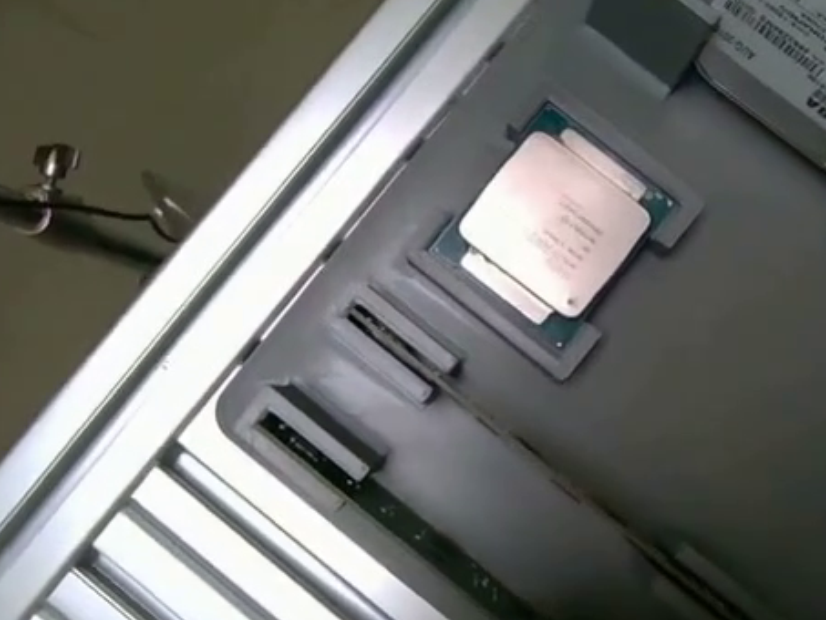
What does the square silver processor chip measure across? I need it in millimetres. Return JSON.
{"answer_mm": 43}
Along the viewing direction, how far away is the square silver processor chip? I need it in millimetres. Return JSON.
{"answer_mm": 197}
